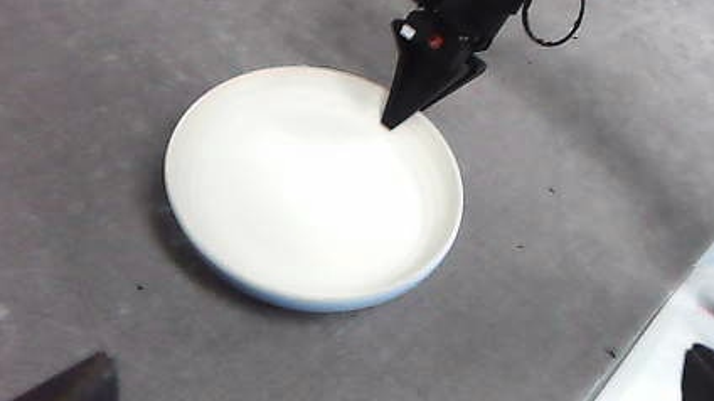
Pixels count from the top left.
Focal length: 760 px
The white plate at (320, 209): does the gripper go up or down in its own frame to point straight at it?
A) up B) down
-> B
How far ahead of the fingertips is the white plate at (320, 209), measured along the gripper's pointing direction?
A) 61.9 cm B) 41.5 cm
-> B
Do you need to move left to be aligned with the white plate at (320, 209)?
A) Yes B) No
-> A
